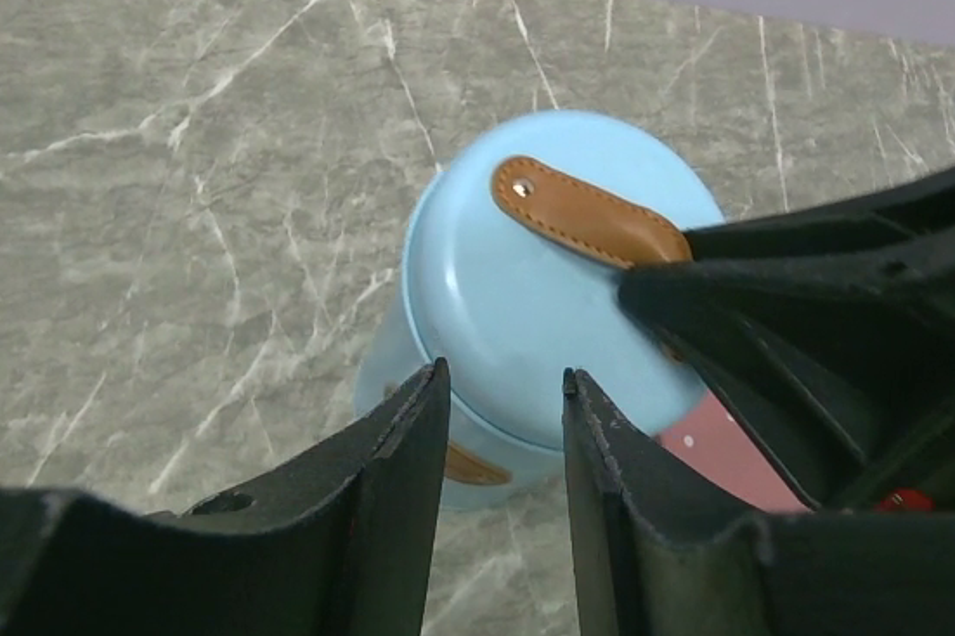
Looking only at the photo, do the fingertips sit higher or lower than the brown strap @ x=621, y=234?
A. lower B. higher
A
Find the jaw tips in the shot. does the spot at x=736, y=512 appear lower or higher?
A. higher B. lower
B
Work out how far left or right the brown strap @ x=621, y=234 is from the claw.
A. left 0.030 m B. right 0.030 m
B
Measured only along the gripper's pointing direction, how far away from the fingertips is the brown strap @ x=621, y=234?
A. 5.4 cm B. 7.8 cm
A
